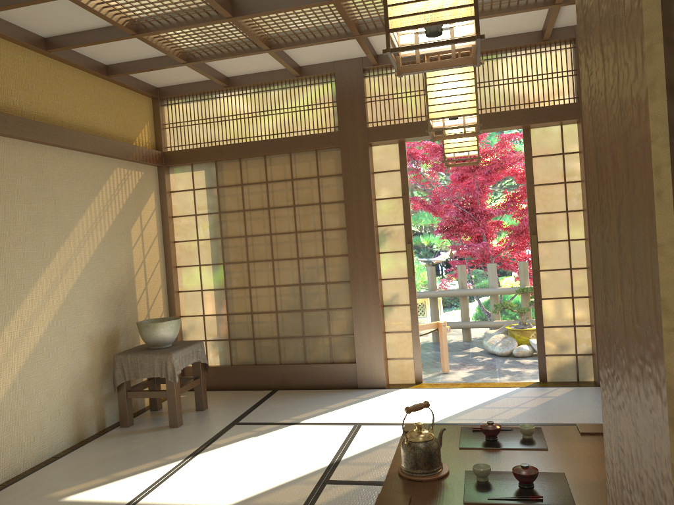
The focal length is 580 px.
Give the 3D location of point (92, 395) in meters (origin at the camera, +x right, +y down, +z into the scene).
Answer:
(-1.92, 1.12, 4.58)

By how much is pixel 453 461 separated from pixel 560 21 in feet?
12.2

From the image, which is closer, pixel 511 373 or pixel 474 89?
pixel 474 89

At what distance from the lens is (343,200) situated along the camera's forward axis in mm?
5408

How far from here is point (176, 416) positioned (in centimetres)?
455

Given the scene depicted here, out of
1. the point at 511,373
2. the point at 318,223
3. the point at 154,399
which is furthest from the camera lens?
the point at 511,373

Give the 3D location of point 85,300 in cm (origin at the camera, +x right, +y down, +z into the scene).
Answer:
(-197, 38, 458)

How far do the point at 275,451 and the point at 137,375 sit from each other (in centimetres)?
140

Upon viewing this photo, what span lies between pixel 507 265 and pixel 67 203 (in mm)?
6074

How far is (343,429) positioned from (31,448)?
212 centimetres

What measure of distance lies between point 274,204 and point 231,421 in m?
2.05

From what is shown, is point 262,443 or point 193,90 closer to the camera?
point 262,443

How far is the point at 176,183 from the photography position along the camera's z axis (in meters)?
5.80

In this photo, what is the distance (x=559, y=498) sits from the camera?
85.5 inches

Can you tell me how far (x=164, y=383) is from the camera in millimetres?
5071

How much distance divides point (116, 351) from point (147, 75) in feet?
8.13

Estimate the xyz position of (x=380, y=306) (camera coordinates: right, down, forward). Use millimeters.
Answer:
(398, 488, 5307)

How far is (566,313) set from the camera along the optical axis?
5088 mm

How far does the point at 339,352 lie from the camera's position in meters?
5.47

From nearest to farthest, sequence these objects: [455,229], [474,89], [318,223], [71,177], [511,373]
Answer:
[474,89] < [71,177] < [318,223] < [511,373] < [455,229]

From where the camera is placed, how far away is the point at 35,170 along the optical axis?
13.6 ft

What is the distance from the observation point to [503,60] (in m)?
5.03
